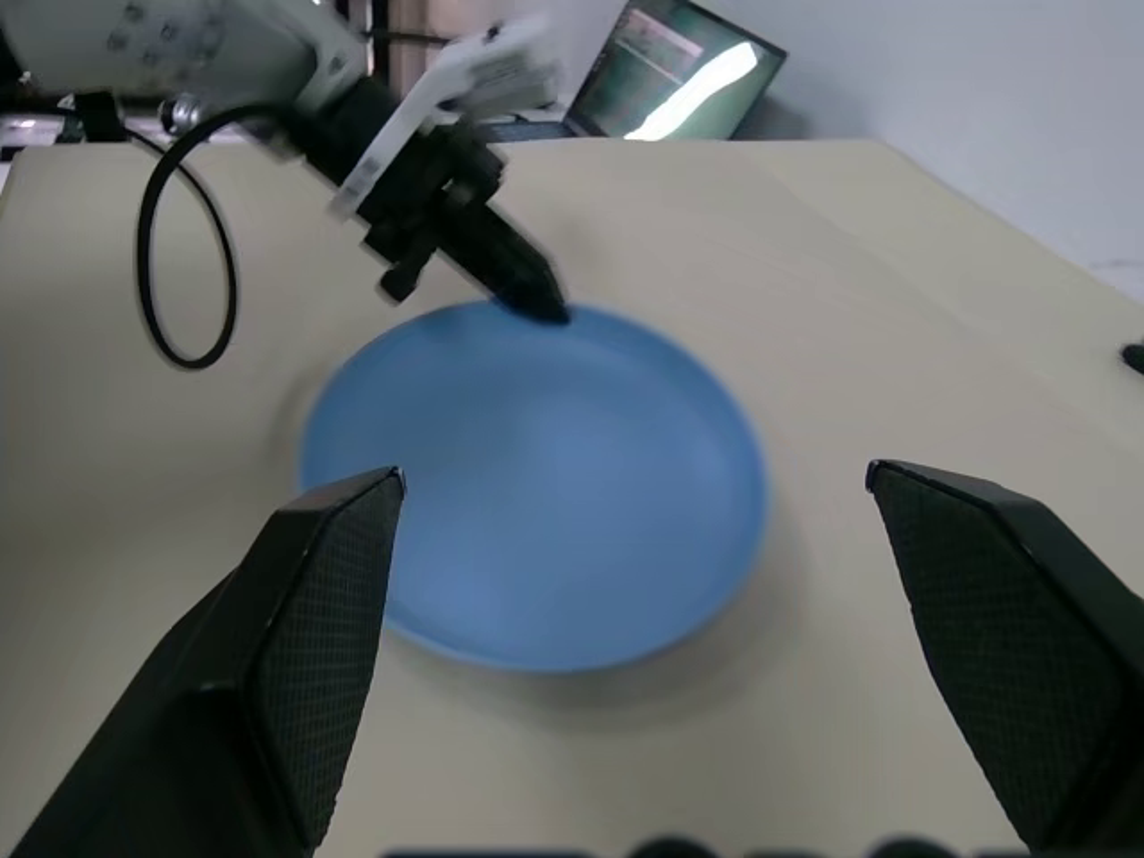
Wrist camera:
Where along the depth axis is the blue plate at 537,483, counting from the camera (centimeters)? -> 30.5
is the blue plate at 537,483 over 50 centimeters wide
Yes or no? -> No
